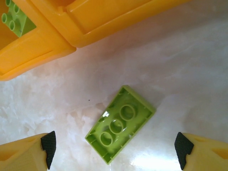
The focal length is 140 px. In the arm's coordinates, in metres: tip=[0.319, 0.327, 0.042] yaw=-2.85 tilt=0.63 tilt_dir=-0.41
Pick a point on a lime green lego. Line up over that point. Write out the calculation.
Lime green lego: pixel (121, 122)
Where the gripper would land: (129, 128)
Offset right in the image ≈ -0.005 m
Offset up in the image ≈ 0.005 m
Image right, in the arm's axes = (cos(yaw), sin(yaw)) = (cos(-2.85), sin(-2.85)) = (-0.958, -0.287)
Image up, in the arm's axes = (-sin(yaw), cos(yaw)) = (0.287, -0.958)
Move = offset right × image right + offset up × image up = -0.005 × (-0.958, -0.287) + 0.005 × (0.287, -0.958) = (0.006, -0.003) m
Target = tip + move = (0.319, 0.327) + (0.006, -0.003) = (0.325, 0.324) m
Length of the move = √(0.006² + (-0.003)²) = 0.007 m
Lined up before moving (within 0.02 m)? 0.007 < 0.02, so yes
